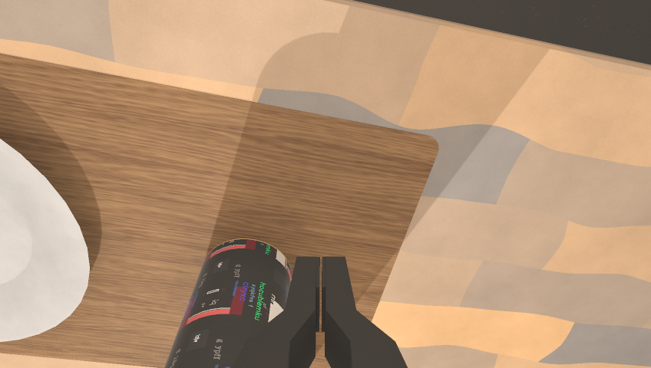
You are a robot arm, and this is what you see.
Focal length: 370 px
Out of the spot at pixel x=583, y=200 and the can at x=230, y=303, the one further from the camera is the spot at pixel x=583, y=200.
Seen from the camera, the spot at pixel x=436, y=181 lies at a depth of 9.8 in.
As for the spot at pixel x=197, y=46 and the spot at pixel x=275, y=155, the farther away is the spot at pixel x=275, y=155.
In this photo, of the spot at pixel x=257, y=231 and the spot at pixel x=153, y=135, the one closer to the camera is the spot at pixel x=153, y=135.
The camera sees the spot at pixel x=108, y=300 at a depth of 11.5 in.
